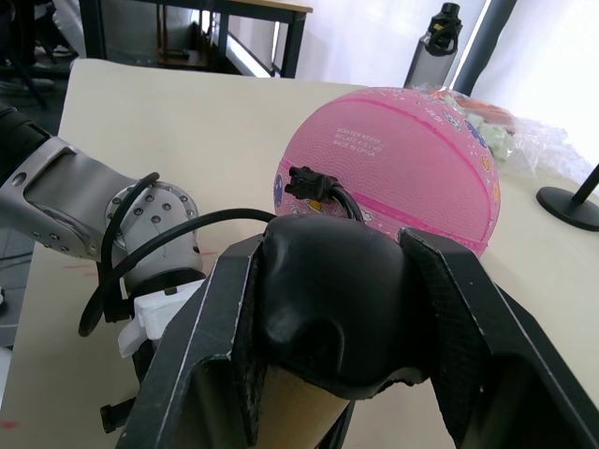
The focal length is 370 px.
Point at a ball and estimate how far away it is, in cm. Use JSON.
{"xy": [413, 161], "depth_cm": 23.0}
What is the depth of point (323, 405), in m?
0.077
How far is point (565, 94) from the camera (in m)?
0.782
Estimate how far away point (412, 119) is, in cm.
24.2
